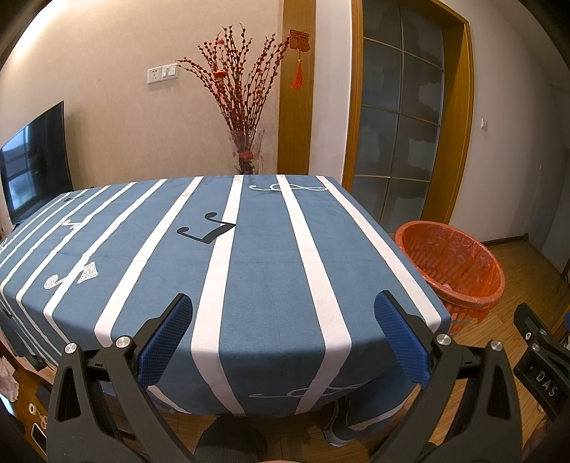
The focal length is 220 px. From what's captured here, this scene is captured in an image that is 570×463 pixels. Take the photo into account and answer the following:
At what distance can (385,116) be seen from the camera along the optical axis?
1.28 meters

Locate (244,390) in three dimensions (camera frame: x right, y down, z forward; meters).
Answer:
(-0.051, 0.202, 0.221)

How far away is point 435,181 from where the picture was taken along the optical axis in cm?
149.5

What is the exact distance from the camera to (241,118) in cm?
66.8

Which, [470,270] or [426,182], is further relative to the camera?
[426,182]

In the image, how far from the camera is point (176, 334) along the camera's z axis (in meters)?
0.09

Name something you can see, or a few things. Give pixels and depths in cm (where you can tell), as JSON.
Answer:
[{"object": "basket", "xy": [452, 264], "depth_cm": 45.3}, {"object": "table", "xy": [249, 271], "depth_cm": 28.8}, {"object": "television", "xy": [34, 167]}]

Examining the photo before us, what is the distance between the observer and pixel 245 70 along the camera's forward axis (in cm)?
81.9

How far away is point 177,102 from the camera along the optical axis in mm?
860

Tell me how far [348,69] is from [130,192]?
1110 mm

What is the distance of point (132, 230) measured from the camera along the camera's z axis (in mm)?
360

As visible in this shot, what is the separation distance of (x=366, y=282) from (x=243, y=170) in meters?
0.64

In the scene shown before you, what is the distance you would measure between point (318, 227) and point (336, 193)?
0.656 ft

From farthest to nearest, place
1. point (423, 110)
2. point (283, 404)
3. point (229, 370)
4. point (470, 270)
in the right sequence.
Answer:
point (423, 110), point (470, 270), point (283, 404), point (229, 370)

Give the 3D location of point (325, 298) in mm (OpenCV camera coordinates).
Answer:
(49, 80, 250)

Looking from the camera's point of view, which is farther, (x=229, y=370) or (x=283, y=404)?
(x=283, y=404)

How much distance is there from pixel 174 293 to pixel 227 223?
18.7 centimetres

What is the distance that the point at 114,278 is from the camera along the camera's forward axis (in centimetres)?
24.2
